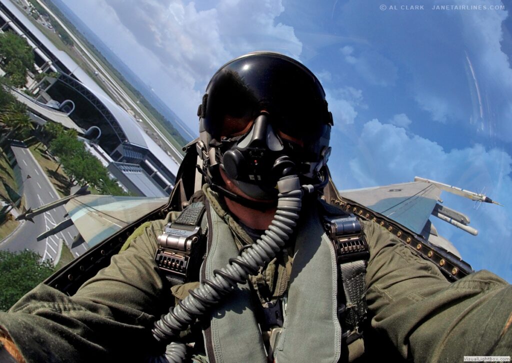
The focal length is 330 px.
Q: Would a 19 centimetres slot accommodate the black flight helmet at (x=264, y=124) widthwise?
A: No
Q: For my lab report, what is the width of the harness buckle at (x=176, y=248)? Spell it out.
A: Six centimetres
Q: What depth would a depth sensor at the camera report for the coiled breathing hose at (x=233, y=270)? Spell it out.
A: Fifty-three centimetres
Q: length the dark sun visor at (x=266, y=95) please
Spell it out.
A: Twenty-three centimetres
